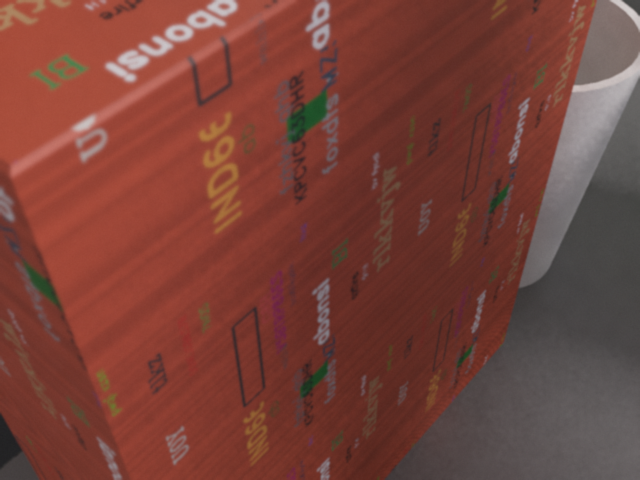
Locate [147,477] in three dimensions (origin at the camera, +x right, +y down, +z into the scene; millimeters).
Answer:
(-31, 43, 149)

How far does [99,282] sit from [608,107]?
20.1cm

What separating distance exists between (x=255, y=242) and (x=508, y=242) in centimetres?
13.7

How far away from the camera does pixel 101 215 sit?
0.105m

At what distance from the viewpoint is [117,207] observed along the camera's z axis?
0.106 metres

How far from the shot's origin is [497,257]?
0.255 metres

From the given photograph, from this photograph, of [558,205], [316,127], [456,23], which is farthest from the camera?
[558,205]

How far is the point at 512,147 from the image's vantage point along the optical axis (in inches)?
8.44

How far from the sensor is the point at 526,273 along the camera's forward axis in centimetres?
33.2

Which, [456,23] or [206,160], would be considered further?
[456,23]

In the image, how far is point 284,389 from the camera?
0.178 metres

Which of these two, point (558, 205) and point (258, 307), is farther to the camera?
point (558, 205)

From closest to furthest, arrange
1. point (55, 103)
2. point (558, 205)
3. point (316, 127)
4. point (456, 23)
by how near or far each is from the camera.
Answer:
point (55, 103) < point (316, 127) < point (456, 23) < point (558, 205)

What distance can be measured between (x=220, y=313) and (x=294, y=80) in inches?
1.67

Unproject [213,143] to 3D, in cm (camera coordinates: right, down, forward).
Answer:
(-1.5, -1.4, 11.5)

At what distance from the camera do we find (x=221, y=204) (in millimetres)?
124

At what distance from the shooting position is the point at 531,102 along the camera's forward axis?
0.684ft

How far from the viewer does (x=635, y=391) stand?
0.306 m

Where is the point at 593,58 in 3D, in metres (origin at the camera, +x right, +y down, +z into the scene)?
(0.100, -0.067, 0.300)

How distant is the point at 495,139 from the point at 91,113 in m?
0.127

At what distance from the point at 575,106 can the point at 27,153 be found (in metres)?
0.202

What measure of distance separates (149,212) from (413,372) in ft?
0.493

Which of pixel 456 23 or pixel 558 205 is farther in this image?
pixel 558 205
